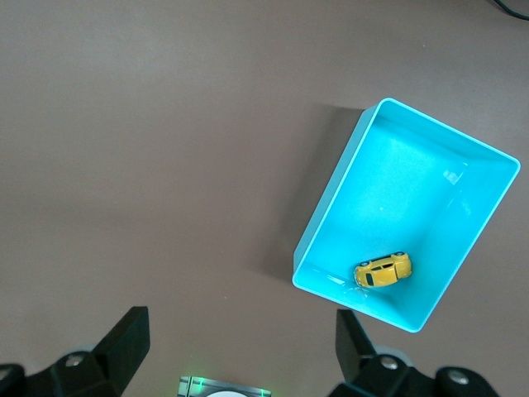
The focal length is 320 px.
Question: How wide is the car where the fingers would close on it (centimetres)?
Answer: 5.1 cm

Question: Depth of the car from the viewer (centimetres)?
Answer: 59.1 cm

Question: Let me know the depth of the turquoise bin. Report lengths in centimetres.
Answer: 58.7 cm

Question: Longest side of the car — how long (centimetres)?
Answer: 10.6 cm

